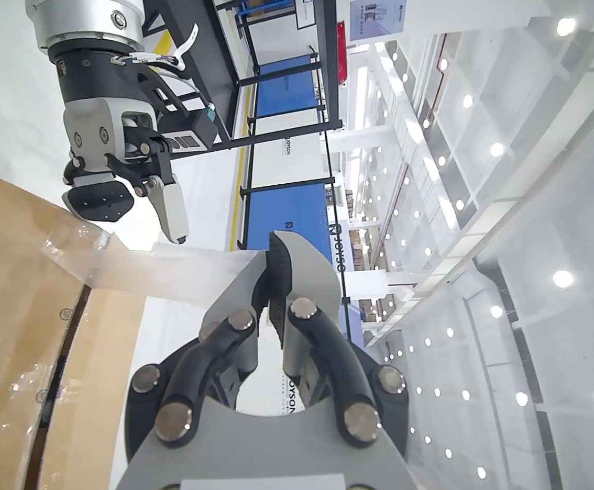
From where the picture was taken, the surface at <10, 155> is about 0.299 metres away.
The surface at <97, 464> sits 0.237 metres from the camera.
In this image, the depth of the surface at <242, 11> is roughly 2.497 metres.
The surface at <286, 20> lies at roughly 2.629 metres from the camera.
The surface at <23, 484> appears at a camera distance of 0.158 metres.
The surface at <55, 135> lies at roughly 0.366 metres from the camera.
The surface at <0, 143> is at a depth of 0.286 metres.
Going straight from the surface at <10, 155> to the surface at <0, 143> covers 0.020 metres.
